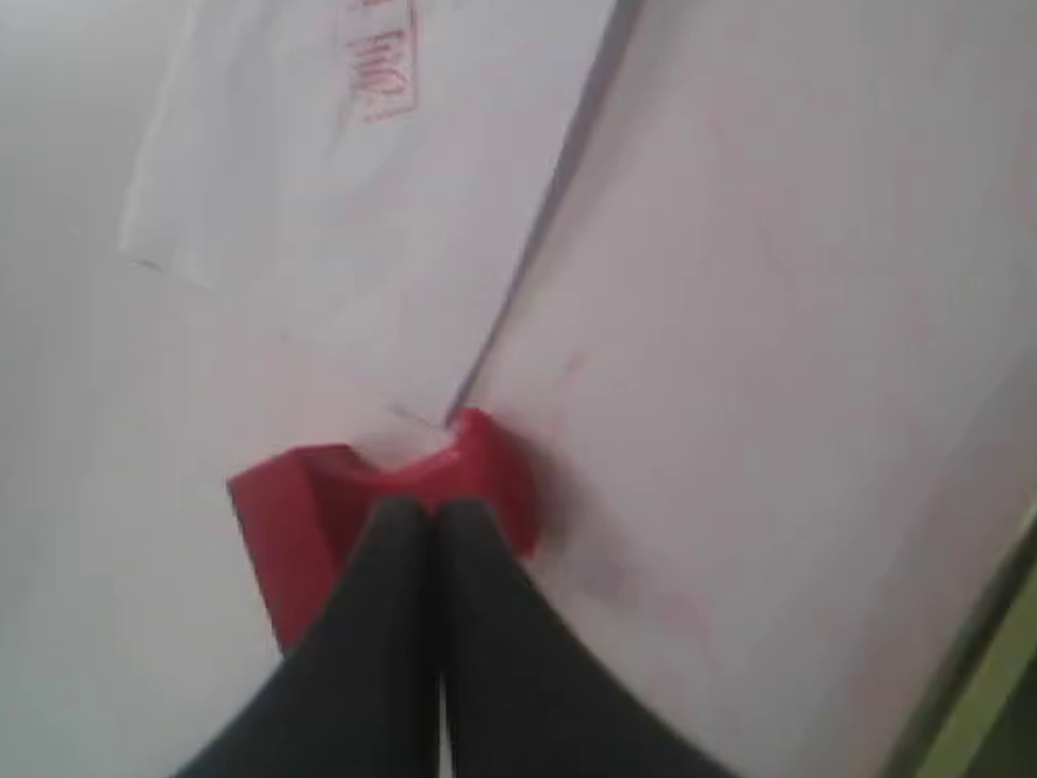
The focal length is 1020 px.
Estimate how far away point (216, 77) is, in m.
0.24
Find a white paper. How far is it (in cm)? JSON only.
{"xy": [374, 127], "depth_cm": 21.6}
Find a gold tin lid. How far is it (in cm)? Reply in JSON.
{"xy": [996, 706], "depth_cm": 15.1}
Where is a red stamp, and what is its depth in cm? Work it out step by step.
Pixel: (305, 519)
Endpoints: (251, 564), (530, 456)
Apparent size = √((530 − 251)² + (564 − 456)²) = 299 px
Actual size ≈ 5.5 cm
Depth = focal length × actual size / apparent size = 1020 × 5.5 / 299 = 18.8 cm
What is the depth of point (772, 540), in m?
0.17
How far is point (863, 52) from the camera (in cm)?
17.2
